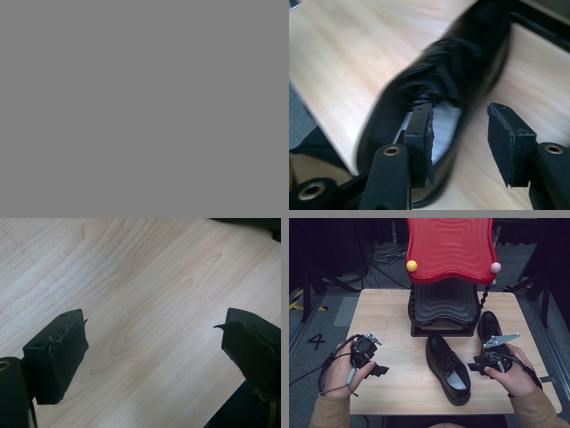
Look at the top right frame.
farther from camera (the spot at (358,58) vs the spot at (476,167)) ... The spot at (358,58).
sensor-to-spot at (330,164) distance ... 11.9 in.
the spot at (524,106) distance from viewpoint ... 9.0 in.
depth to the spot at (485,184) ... 8.1 in.
